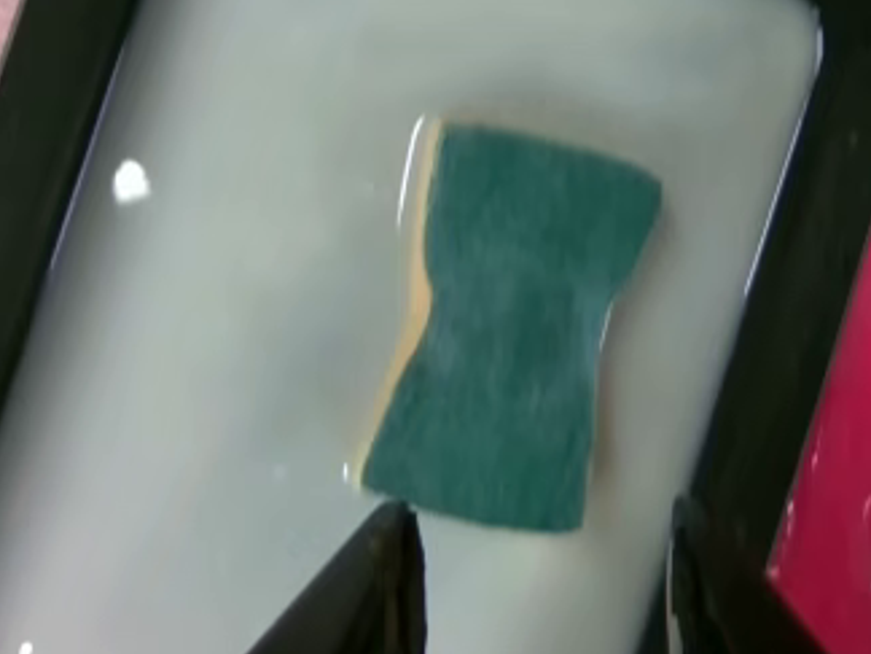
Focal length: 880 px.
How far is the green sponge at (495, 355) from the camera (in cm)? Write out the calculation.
Physical span ≈ 8.8 cm
Opposite edges: (456, 516), (549, 142)
Span in the image = √((549 - 456)² + (516 - 142)²) = 385 px
Distance from the camera = focal length · physical span / span in the image = 880 · 8.8 / 385 = 20.1 cm
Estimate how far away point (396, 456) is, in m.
0.197
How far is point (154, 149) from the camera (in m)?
0.212
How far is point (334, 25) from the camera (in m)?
0.219
